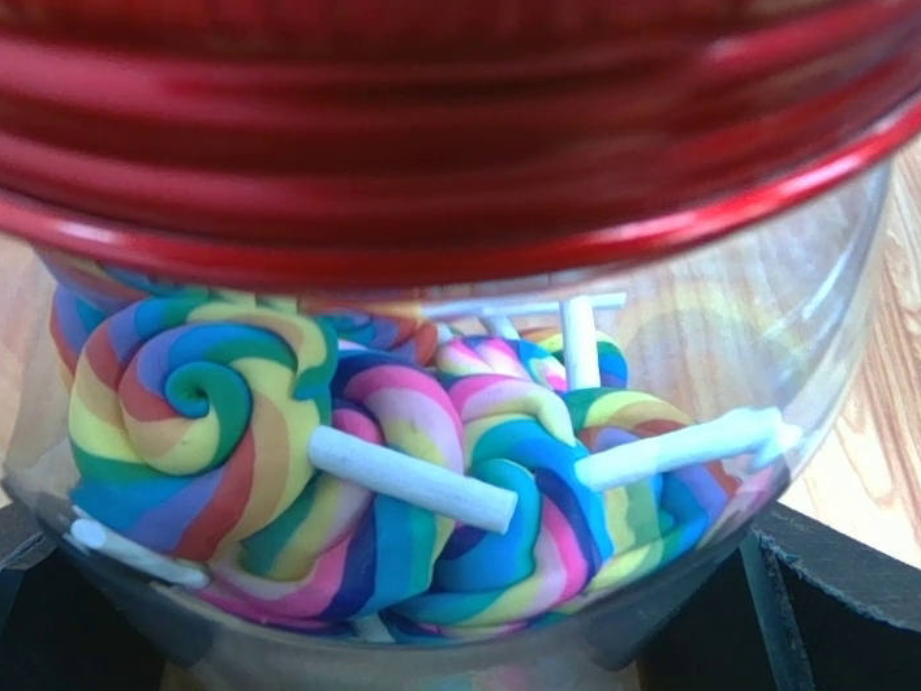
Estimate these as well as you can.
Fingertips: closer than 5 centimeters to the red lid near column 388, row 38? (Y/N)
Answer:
N
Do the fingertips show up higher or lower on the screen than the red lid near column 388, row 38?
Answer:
lower
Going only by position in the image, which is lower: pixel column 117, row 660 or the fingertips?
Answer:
pixel column 117, row 660
